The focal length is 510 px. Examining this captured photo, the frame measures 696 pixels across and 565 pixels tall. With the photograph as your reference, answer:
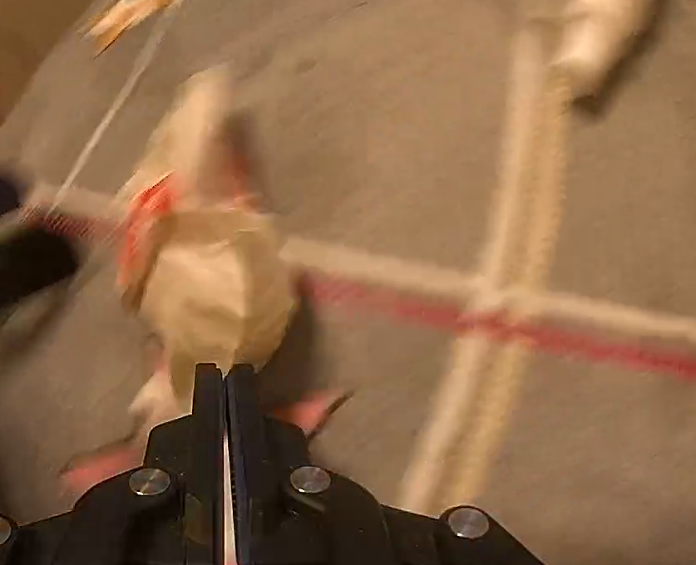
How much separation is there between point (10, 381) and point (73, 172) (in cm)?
12.1

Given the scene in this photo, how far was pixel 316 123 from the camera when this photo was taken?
198 millimetres

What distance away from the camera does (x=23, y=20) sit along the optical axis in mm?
743

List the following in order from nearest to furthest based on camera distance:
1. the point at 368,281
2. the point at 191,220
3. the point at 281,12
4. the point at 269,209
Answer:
the point at 191,220, the point at 368,281, the point at 269,209, the point at 281,12

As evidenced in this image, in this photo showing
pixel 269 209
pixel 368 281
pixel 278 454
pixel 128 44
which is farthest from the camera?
pixel 128 44

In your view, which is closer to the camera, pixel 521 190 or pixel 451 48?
pixel 521 190

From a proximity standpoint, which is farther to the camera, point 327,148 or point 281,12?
point 281,12

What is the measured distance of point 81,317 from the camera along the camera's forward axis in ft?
0.646

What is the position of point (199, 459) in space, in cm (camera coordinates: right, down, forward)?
(-2.6, 3.3, 8.8)

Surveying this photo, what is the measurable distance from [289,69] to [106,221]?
0.368 ft

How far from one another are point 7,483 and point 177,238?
140 mm

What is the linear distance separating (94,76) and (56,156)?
68 millimetres

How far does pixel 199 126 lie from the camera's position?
16.6cm

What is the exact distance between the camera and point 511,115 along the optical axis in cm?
16.9

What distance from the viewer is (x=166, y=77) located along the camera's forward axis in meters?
0.252

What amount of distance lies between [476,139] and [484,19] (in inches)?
2.55

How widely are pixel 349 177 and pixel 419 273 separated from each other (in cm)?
4.8

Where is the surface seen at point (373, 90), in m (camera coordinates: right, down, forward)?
(0.013, -0.076, 0.195)

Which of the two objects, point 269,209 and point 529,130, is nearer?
point 529,130

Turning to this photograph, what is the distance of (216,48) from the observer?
0.247 metres

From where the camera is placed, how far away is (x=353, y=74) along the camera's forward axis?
20.3 cm

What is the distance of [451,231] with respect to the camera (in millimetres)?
159

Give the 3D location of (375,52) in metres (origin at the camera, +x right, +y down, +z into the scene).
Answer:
(0.016, -0.097, 0.204)
